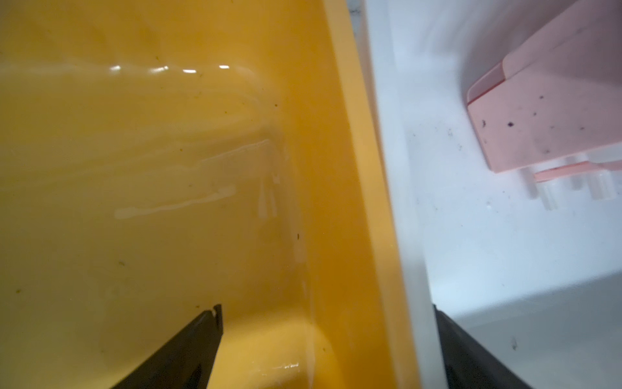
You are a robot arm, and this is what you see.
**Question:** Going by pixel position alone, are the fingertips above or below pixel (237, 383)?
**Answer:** above

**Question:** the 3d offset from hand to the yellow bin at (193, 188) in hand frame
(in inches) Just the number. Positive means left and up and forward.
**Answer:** [2.6, 1.6, 1.6]

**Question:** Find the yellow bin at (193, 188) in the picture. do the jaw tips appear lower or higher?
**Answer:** lower

